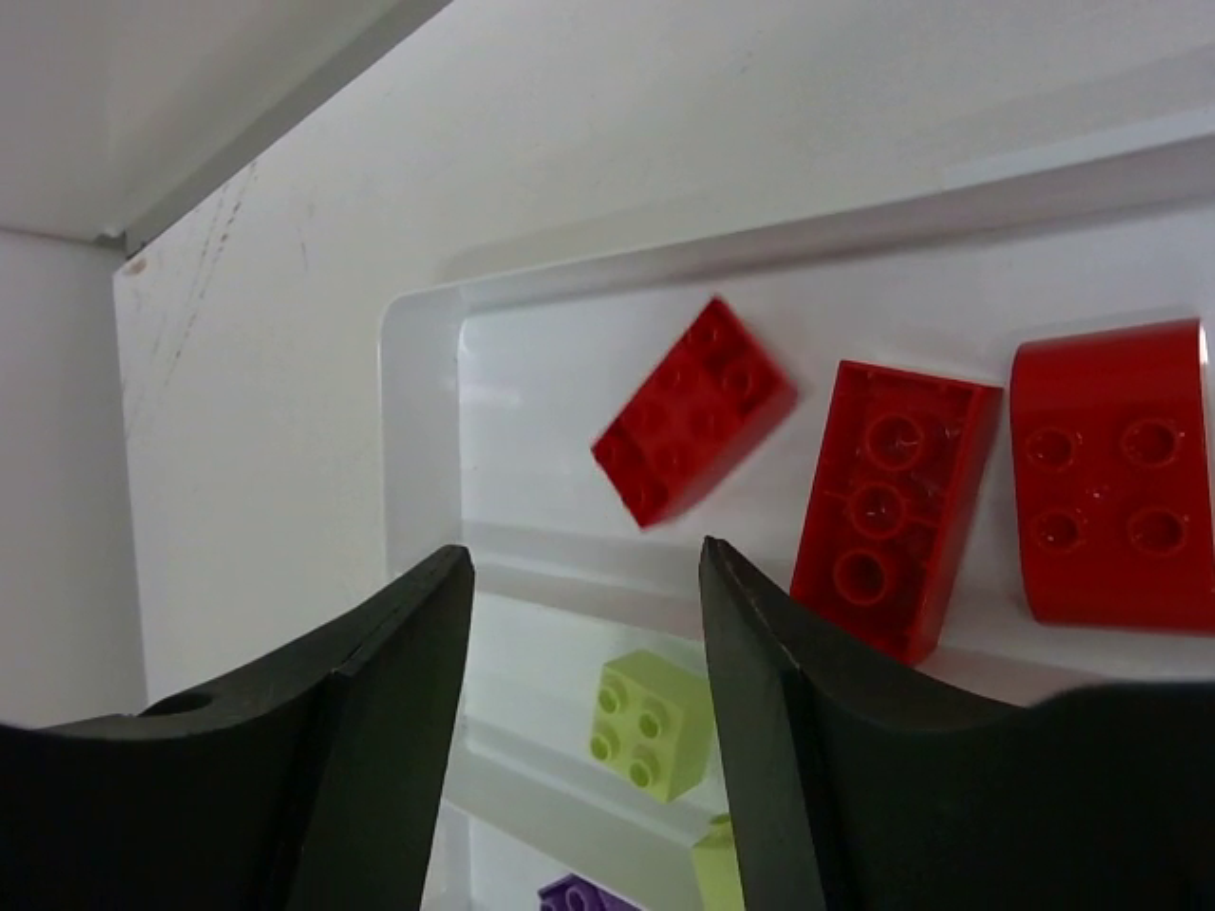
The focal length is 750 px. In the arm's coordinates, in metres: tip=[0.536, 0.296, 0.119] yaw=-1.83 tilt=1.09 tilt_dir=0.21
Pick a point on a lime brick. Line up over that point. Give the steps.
Lime brick: at (652, 735)
Spot straight below the gripper: (779, 536)
Gap right in the picture ≈ -0.033 m
Gap up in the picture ≈ -0.057 m
Picture right, in the arm's axes = (cos(yaw), sin(yaw)) = (cos(-1.83), sin(-1.83)) = (-0.256, -0.967)
Picture up, in the arm's axes = (-sin(yaw), cos(yaw)) = (0.967, -0.256)
Move = gap right × picture right + gap up × picture up = -0.033 × (-0.256, -0.967) + (-0.057) × (0.967, -0.256) = (-0.047, 0.047) m
New position = tip + move = (0.536, 0.296) + (-0.047, 0.047) = (0.489, 0.343) m
Length of the move = √((-0.047)² + 0.047²) = 0.066 m
Lined up before moving (within 0.02 m)? 0.066 ≥ 0.02, so no
